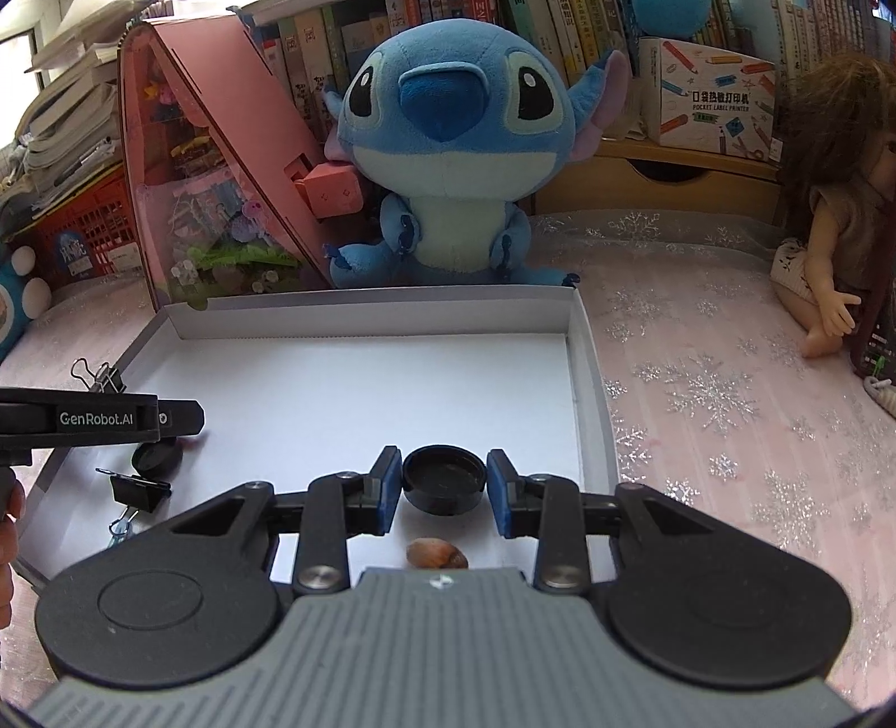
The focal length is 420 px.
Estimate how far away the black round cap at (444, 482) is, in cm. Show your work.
Actual span ≈ 2.7 cm
Edge pixels: (444, 445), (444, 515)
Span in the image = 515 - 445 = 70 px
Distance = focal length · actual span / span in the image = 420 · 2.7 / 70 = 16.2 cm
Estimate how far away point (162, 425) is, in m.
0.164
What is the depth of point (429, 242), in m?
0.250
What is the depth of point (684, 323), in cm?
24.4
